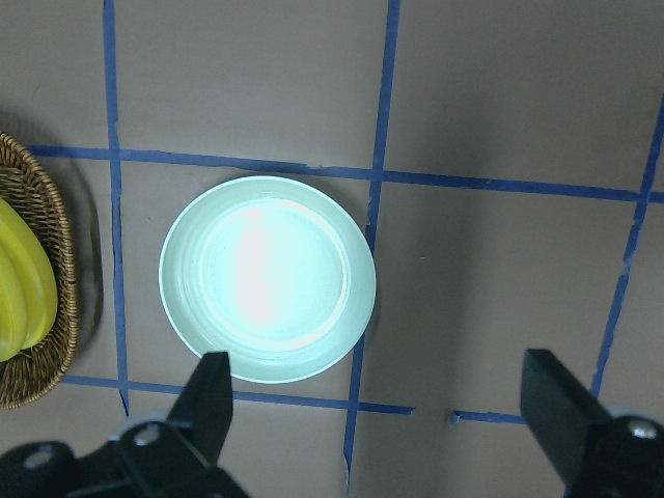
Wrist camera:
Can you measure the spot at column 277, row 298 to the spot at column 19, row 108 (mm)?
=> 290 mm
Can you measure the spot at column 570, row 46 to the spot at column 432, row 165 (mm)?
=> 149 mm
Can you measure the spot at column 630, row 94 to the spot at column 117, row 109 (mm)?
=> 447 mm
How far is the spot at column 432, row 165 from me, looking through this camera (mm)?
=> 434 mm
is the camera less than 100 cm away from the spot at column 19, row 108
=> yes
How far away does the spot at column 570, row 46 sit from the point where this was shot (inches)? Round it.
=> 16 in
